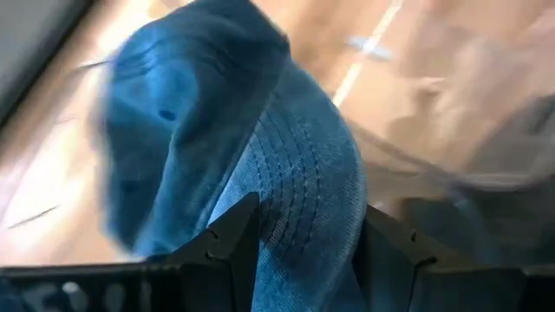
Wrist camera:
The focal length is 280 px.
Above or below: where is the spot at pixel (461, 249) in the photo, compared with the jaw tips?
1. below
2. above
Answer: 1
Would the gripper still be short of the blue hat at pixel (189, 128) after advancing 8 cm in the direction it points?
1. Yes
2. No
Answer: 2
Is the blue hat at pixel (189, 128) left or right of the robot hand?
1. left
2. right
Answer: 1
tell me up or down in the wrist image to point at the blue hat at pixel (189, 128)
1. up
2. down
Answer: 1
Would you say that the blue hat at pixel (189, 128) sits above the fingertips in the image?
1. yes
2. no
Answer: 1
